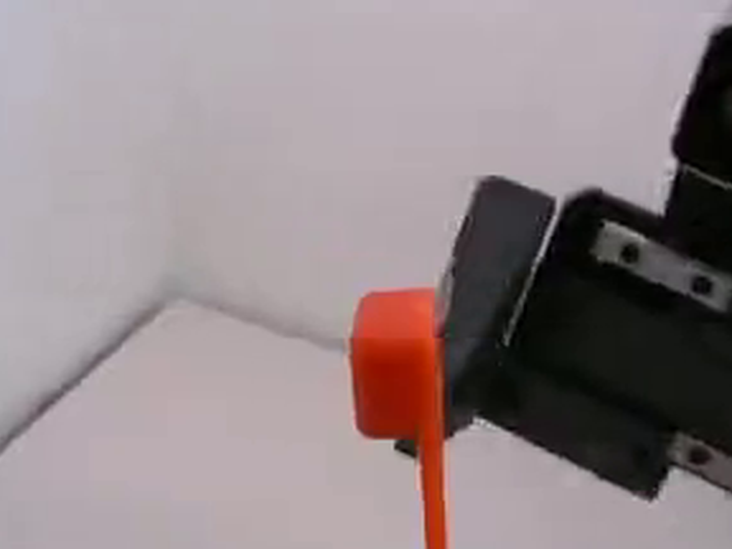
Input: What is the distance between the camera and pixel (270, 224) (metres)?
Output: About 1.028 m
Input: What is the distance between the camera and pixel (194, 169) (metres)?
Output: About 1.020 m
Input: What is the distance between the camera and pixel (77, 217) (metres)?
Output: About 0.816 m
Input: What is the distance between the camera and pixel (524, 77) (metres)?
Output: About 0.911 m
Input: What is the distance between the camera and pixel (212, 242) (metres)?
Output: About 1.050 m
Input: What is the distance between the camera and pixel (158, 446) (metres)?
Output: About 0.830 m
